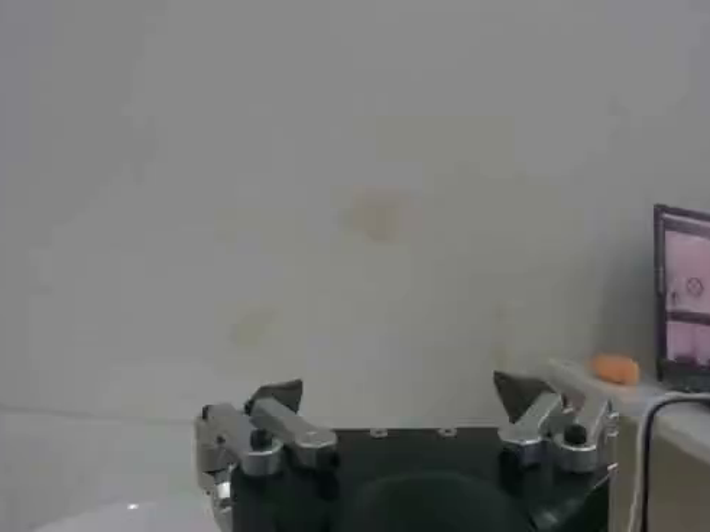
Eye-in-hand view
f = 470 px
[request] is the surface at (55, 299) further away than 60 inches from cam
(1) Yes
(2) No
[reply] 2
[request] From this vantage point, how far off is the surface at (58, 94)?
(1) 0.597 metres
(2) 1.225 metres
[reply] 1
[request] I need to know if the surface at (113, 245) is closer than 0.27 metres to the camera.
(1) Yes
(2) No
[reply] 2
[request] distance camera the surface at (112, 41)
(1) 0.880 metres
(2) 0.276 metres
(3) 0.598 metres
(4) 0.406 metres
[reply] 3
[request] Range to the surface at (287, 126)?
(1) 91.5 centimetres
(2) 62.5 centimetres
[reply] 2
